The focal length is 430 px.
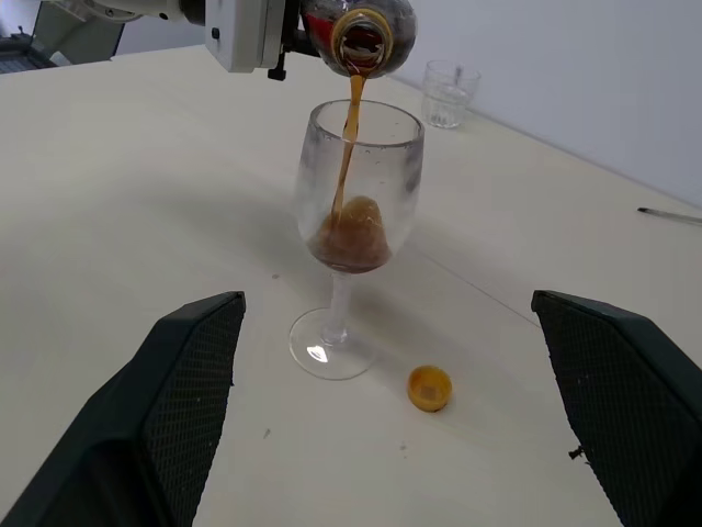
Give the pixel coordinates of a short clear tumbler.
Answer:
(450,92)

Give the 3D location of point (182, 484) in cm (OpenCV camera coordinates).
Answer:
(-2.5, 3.5, 6.8)

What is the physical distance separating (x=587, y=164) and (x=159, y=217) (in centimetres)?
59.0

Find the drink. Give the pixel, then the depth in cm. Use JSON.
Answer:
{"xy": [349, 148], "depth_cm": 19.7}

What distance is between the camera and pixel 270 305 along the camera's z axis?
349mm

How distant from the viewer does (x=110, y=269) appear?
1.152 ft

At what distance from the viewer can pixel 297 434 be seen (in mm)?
273

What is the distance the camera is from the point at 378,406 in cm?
29.7

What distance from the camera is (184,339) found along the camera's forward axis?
0.072 metres

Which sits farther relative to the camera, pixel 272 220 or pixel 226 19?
pixel 272 220

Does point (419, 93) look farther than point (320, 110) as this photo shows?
Yes

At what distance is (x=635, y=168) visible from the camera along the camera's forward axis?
606 mm

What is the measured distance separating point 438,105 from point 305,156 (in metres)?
0.479

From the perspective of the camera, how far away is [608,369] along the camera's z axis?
7.5cm

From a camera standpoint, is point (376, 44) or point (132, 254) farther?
point (132, 254)

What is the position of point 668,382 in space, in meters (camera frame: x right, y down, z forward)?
(0.048, 0.018, 0.063)

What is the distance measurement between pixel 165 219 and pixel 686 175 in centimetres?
64.8

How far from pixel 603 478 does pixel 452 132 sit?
2.028 feet

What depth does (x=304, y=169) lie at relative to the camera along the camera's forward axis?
0.219 m
